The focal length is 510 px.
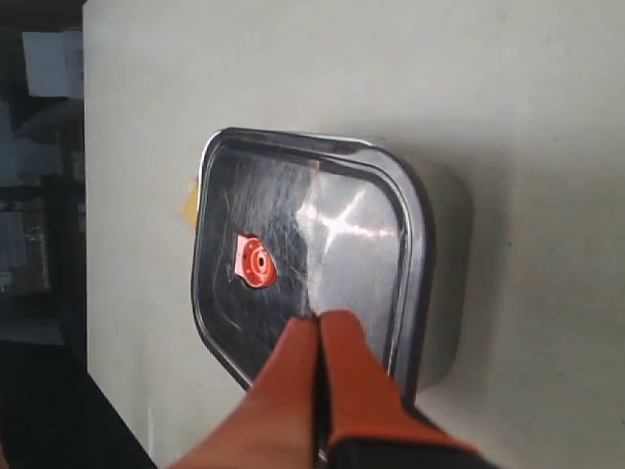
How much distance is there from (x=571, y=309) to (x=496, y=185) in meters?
0.069

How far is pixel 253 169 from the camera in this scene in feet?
1.043

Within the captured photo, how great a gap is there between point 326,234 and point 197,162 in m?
0.337

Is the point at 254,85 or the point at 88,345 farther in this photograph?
the point at 88,345

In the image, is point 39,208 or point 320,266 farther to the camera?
point 39,208

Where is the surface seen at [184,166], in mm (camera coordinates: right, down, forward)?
(-146, -78, 582)

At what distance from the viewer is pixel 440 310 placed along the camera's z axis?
0.251 m

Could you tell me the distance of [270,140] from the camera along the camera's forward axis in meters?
0.303

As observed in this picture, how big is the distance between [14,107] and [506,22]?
6.053 feet

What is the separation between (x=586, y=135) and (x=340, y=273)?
12.6cm

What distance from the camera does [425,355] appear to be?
251 mm

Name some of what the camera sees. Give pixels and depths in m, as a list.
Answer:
- lid (300, 249): 0.277 m

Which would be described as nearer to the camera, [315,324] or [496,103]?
[315,324]

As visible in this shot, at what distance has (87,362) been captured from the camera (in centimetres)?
107.6

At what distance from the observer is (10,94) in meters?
1.669

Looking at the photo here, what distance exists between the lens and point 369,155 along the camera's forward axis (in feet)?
0.774

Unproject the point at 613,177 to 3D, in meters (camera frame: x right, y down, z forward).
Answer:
(0.126, -0.024, 0.213)

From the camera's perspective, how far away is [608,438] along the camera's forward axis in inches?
8.55
